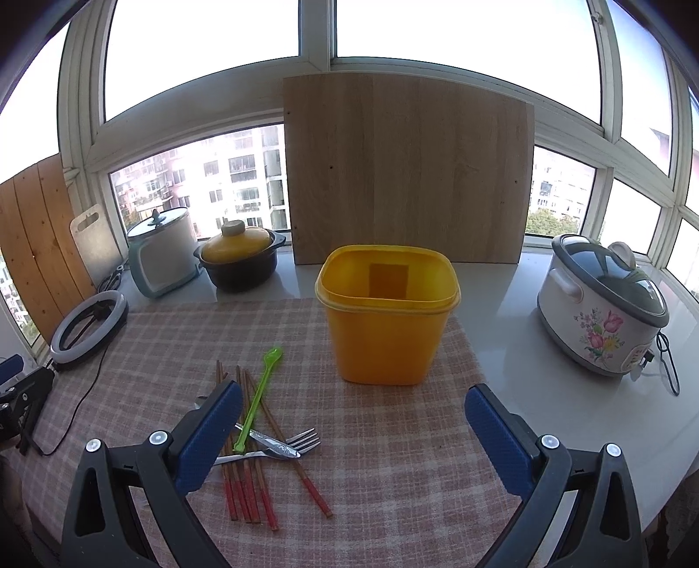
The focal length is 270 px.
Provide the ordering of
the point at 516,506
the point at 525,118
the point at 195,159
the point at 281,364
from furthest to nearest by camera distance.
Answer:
1. the point at 195,159
2. the point at 525,118
3. the point at 281,364
4. the point at 516,506

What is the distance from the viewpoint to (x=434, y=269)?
12.32 inches

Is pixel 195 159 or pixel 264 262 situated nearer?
pixel 264 262

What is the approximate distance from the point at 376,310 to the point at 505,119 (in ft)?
1.766

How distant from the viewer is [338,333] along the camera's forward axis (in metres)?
0.276

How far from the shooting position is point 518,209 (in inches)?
20.26

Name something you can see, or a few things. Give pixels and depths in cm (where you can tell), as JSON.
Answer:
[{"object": "metal fork", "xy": [302, 442], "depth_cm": 26.5}, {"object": "green plastic spoon", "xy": [258, 400], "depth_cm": 29.7}, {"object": "flowered rice cooker", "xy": [604, 306]}, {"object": "empty yellow container", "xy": [387, 323], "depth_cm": 24.7}]

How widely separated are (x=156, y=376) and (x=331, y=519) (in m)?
0.325

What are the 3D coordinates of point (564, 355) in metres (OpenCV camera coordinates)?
(0.361, 0.088, 0.343)

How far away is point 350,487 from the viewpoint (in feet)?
0.737

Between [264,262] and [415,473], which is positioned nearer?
[415,473]

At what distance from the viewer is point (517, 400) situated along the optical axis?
0.293 meters

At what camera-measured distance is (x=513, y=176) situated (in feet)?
1.558

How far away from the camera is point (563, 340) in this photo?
1.071 feet

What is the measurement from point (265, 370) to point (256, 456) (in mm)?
123

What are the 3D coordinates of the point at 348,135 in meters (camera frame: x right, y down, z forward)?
(-0.006, -0.320, 0.441)

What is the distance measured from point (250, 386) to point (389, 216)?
0.410 metres

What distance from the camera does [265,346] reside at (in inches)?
15.12
